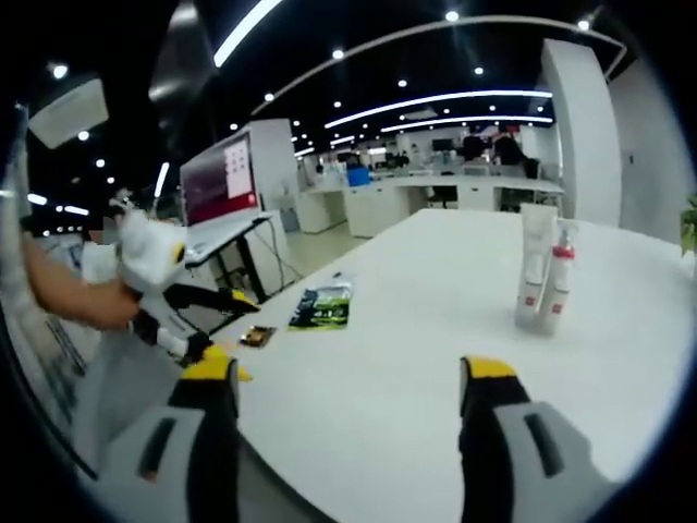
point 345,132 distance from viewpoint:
5.16 meters
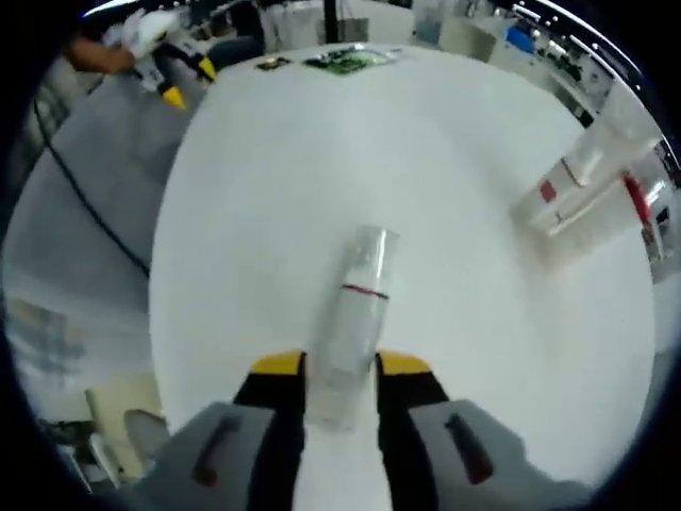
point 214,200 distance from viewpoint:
0.17 meters
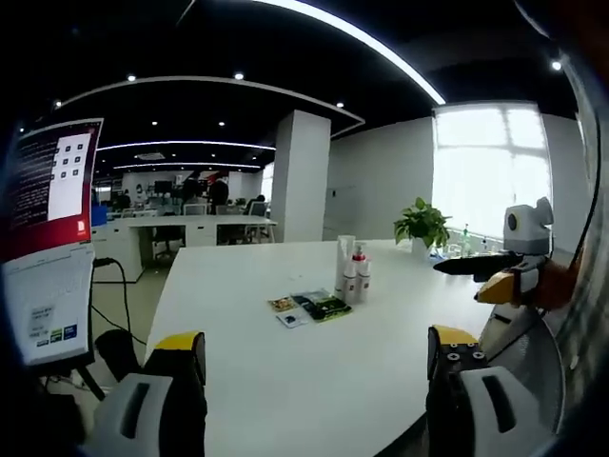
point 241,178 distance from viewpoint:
4.78 meters
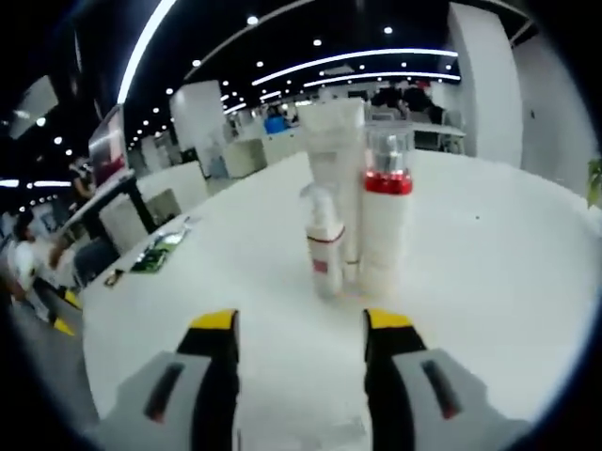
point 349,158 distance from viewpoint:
0.14 meters
